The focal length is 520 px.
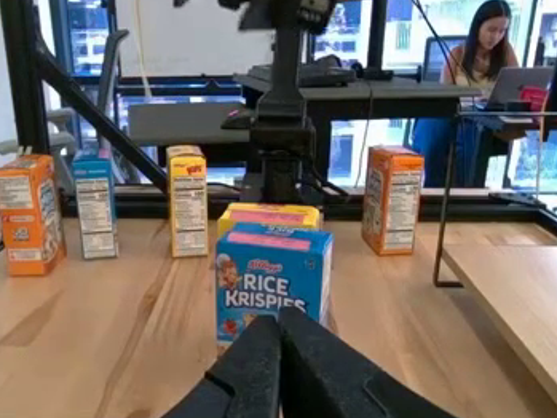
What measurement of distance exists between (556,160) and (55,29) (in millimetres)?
3399

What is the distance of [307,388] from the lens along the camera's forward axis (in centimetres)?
7.7

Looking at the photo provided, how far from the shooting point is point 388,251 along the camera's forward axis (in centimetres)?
64.8

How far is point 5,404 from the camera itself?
35.6cm

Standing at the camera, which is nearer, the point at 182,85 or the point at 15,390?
the point at 15,390

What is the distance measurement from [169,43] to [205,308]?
123.96 inches

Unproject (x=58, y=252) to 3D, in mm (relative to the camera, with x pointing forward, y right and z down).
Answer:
(599, -266, 53)

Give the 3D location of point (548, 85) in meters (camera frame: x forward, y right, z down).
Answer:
(2.453, 1.196, -0.548)

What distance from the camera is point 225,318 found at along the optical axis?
357 millimetres

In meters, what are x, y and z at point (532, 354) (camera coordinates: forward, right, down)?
(0.362, 0.172, 0.100)

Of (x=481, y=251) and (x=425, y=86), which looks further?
(x=425, y=86)

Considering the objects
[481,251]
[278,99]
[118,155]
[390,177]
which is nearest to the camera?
[481,251]

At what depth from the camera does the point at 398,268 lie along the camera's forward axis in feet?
2.01

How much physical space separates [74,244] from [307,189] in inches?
14.14

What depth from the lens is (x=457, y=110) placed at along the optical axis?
122.7cm

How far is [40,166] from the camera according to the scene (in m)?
0.55

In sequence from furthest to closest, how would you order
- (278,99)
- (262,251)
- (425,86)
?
1. (425,86)
2. (278,99)
3. (262,251)

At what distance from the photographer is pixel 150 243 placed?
67.1 cm

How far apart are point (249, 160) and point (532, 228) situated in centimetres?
40.9

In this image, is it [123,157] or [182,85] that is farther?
[182,85]

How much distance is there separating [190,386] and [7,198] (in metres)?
0.30

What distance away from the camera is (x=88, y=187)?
583mm

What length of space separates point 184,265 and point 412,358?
286 millimetres
